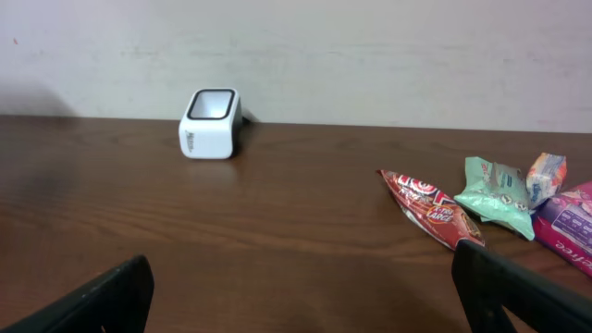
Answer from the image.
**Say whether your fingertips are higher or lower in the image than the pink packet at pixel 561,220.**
In the image, the fingertips appear lower than the pink packet at pixel 561,220.

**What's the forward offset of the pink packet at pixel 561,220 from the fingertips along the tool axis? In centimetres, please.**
Around 17.8 centimetres to go.

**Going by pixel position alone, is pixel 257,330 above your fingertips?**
No.

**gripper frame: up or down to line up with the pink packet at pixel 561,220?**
It's down in the gripper's frame.

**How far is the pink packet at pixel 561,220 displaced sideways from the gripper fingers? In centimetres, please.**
Looks like 26.8 centimetres to the right.

